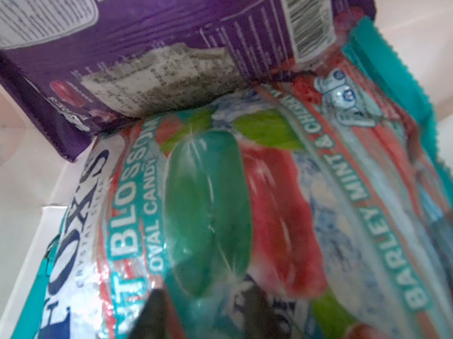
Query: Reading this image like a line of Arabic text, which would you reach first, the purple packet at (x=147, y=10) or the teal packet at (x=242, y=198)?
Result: the teal packet
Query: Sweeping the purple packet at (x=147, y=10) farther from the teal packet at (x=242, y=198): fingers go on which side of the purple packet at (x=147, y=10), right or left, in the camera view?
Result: right
